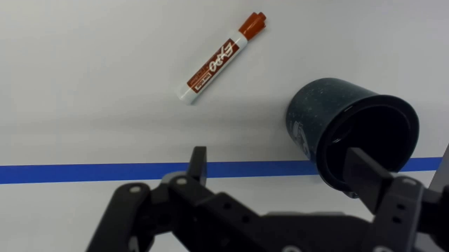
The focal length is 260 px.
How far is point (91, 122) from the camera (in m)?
0.279
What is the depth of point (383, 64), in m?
0.315
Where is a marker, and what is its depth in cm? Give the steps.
Position in the image: (191, 88)
Opposite edges: (180, 99), (263, 14)
Size in pixels = √((263 − 180)² + (99 − 14)²) = 119 px
Real size ≈ 12.0 cm
Distance from the camera = focal length × real size ÷ size in pixels = 260 × 12.0 ÷ 119 = 26.2 cm
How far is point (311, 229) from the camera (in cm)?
8.9
